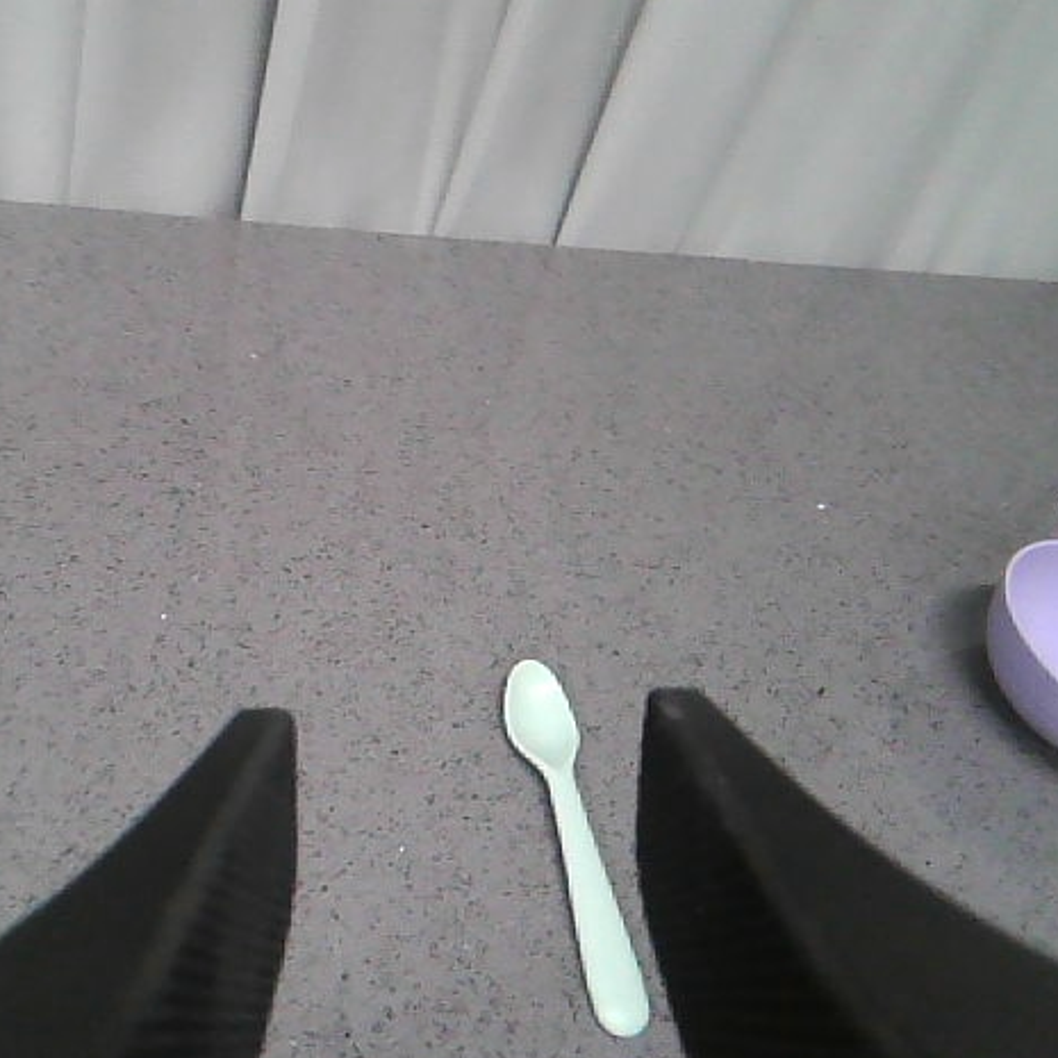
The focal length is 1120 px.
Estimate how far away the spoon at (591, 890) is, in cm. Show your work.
Real size ≈ 15.9 cm
Endpoints: (521, 661), (635, 1033)
Apparent size = √((635 - 521)² + (1033 - 661)²) = 389 px
Distance = focal length · real size / apparent size = 1120 · 15.9 / 389 = 45.8 cm
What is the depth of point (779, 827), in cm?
8.9
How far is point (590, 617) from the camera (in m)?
0.56
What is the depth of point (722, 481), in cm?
66.6
